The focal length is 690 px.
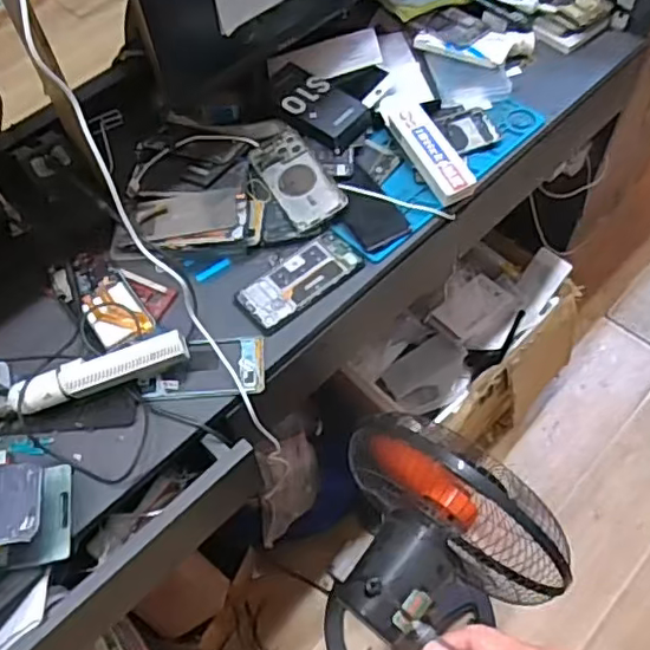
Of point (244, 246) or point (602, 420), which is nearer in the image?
point (244, 246)

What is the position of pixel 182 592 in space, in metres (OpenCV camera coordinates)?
(-0.241, 0.453, 1.158)

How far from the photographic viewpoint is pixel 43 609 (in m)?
0.677

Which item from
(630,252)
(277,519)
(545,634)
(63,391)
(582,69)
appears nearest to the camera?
(63,391)

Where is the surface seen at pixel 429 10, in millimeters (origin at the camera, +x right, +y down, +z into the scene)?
(157, -472, 1026)

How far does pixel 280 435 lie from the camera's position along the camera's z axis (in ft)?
4.060

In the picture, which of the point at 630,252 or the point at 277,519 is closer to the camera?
the point at 277,519

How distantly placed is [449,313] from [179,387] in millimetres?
722

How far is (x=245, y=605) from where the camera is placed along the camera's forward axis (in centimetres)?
137.2

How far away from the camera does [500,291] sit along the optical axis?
1.390m

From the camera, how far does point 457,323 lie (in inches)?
53.12

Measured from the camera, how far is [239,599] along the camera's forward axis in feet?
4.519

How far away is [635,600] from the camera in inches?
52.37

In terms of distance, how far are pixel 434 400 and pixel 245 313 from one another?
596mm

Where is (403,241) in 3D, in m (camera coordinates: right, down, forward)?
(0.100, -0.106, 0.869)

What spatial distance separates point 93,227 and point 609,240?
1.305 m

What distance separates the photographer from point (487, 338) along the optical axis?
1.335m

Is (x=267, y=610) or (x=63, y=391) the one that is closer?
(x=63, y=391)

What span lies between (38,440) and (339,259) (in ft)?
1.322

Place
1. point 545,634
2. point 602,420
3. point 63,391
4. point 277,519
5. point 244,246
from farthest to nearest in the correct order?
point 602,420
point 545,634
point 277,519
point 244,246
point 63,391

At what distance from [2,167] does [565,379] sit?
125.5cm

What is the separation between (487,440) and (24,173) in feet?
3.568

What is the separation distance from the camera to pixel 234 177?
0.904 metres
